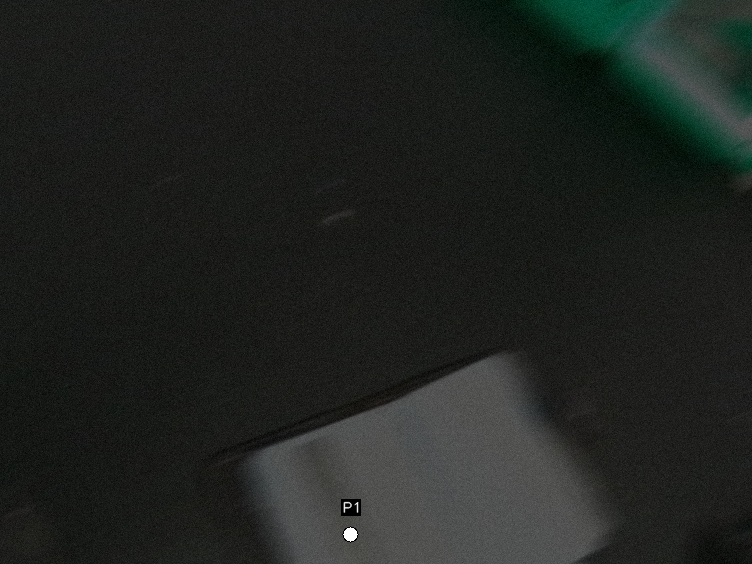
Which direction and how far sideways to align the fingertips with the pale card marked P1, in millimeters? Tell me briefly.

9 millimeters to the left, roughly.

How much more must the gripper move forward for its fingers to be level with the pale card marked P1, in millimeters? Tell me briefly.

124 millimeters forward.

